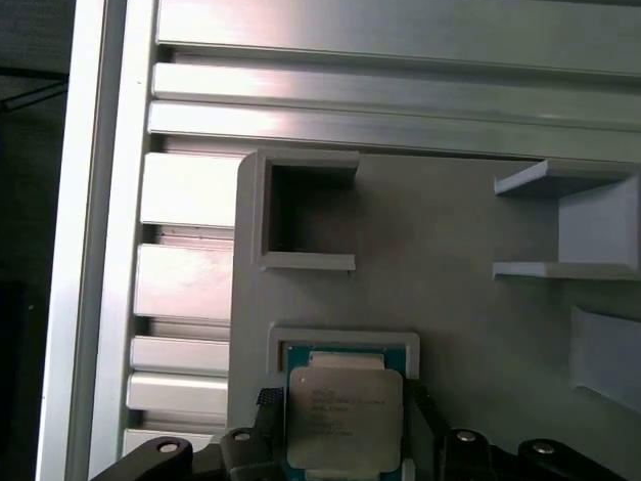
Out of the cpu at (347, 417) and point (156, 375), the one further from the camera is point (156, 375).
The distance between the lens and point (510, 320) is 16.6 centimeters.
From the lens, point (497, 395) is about 16.5 centimeters away.
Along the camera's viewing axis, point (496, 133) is 17.6 centimeters out.
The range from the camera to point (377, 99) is 17.8 centimeters.
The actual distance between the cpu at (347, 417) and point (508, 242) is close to 9.6 centimeters.
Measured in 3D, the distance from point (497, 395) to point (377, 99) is 13.4 centimeters.
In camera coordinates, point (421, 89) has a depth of 17.8 centimeters.
